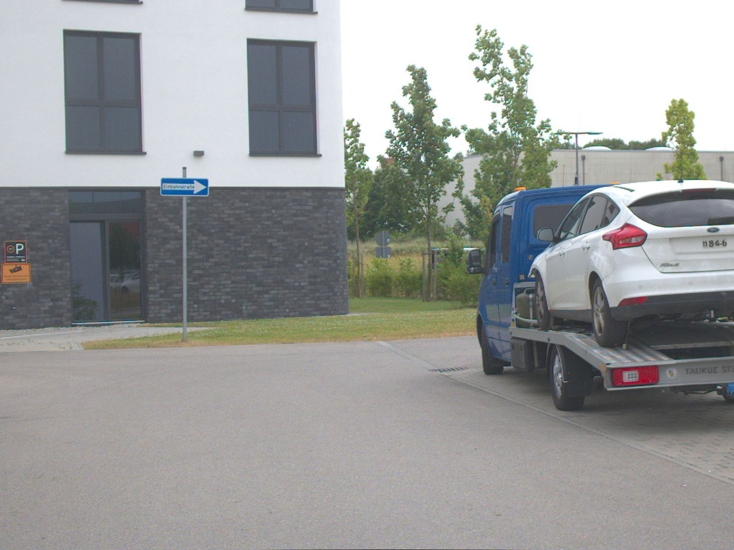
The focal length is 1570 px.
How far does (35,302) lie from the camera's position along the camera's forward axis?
106ft

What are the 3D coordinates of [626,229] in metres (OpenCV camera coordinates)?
(2.29, -0.40, 13.81)

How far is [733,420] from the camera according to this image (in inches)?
554

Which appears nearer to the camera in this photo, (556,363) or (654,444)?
(654,444)

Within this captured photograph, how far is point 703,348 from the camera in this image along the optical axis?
1372 cm

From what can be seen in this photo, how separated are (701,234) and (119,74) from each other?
21892 mm

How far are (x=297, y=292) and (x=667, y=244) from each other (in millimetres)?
21904

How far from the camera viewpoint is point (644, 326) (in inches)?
534

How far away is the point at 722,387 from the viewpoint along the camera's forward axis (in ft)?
42.9

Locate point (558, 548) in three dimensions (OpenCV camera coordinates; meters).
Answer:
(1.00, 1.42, 8.21)

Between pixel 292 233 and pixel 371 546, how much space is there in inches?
1050

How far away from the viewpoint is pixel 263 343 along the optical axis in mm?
26488

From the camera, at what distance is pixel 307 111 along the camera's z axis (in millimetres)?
35081

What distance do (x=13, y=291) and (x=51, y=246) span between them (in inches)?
47.6

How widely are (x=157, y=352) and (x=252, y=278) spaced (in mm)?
9668

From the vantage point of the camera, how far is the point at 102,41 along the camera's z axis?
33.3 meters

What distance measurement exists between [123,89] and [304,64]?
14.3 ft

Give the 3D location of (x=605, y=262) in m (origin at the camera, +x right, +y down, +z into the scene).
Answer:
(2.14, -0.11, 14.10)

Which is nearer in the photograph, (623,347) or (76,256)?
(623,347)

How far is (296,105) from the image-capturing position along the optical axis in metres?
35.0

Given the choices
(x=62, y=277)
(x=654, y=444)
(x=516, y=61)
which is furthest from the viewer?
(x=516, y=61)

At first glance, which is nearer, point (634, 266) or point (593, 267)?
point (634, 266)

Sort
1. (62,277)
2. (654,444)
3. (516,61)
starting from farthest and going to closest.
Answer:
(516,61)
(62,277)
(654,444)
